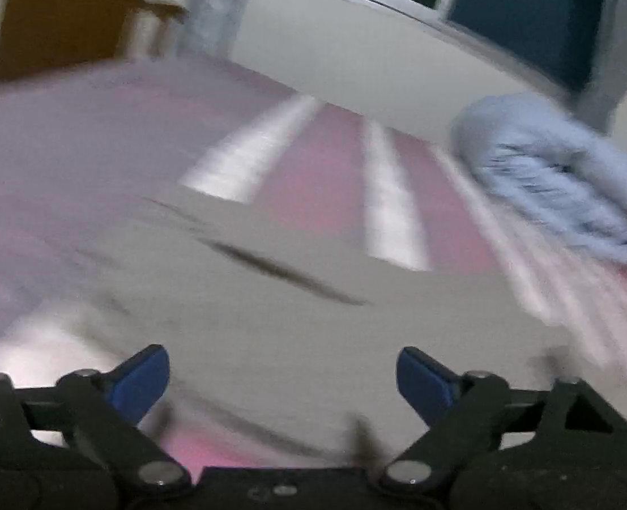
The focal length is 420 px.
Q1. Tell me how much more distant the spot at pixel (x=512, y=179) is than the spot at pixel (x=91, y=246). In meters, please. Tell me briefly.
A1. 0.61 m.

Q2. Could you tell me how far apart the spot at pixel (x=91, y=246) and the spot at pixel (x=568, y=15) really are, in meters? Tell me briefly.
A2. Approximately 2.13 m.

Q3. What is the distance between the spot at pixel (x=512, y=179) and the spot at pixel (x=248, y=153), measured point to point, in meters? Tell me briefly.
A3. Estimated: 0.63 m.

Q4. Pick the nearer of the spot at pixel (x=146, y=142) and the spot at pixel (x=568, y=15). Answer in a sentence.
A4. The closer one is the spot at pixel (x=146, y=142).

Q5. Could you tell me how far apart the spot at pixel (x=146, y=142) and the spot at pixel (x=323, y=12) really are, in meters? Answer in a sentence.
A5. They're about 1.40 m apart.

Q6. Which one is closer to the lens, the spot at pixel (x=248, y=153) or the spot at pixel (x=428, y=469), in this image? Answer in a sentence.
A6. The spot at pixel (x=428, y=469) is nearer the lens.

Q7. What's the distance from my viewpoint to the spot at pixel (x=323, y=12), in meters? Tell me briefly.
A7. Around 1.52 m.

